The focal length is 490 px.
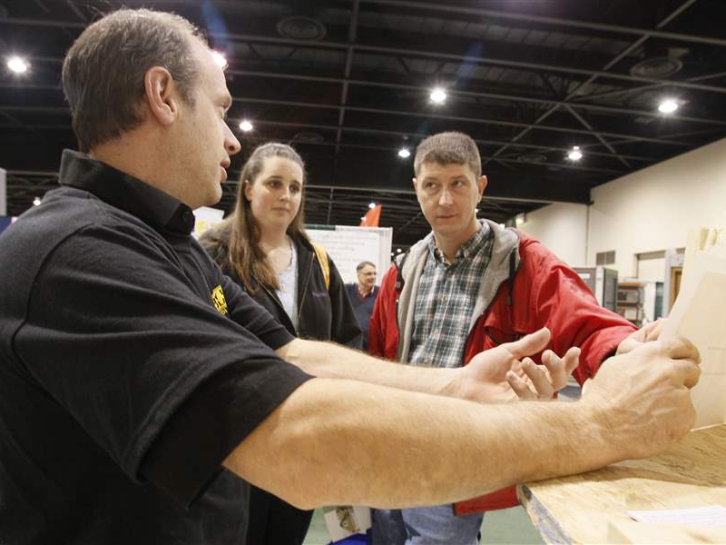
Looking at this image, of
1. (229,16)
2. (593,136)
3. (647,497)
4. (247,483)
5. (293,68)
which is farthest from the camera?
(593,136)

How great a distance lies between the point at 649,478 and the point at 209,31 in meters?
6.97

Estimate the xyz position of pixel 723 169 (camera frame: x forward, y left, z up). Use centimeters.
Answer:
(831, -613, 175)

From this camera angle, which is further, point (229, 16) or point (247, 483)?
point (229, 16)

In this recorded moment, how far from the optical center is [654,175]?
10082 mm

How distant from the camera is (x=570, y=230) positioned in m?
13.2

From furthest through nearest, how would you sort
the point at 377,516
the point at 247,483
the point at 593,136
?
the point at 593,136 > the point at 377,516 > the point at 247,483

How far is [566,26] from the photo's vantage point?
5.83 meters

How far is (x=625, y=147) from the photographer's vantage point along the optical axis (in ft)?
33.0

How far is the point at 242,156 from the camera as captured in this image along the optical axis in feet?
37.0

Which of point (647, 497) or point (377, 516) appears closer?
point (647, 497)

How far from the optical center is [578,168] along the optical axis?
11.5 m

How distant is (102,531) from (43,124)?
1123 cm

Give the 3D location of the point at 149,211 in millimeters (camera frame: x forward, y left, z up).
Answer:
(955, 411, 118)

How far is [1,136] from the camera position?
9.94 metres

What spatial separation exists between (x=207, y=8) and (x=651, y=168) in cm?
900

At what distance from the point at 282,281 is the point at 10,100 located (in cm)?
906

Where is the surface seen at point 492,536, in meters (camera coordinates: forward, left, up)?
(3.12, -0.82, -1.67)

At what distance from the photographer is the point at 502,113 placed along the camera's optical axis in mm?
8950

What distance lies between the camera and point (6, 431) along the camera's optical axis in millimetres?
778

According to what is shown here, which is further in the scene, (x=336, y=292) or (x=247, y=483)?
(x=336, y=292)

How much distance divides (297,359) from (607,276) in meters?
6.36

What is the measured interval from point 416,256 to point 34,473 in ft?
5.81
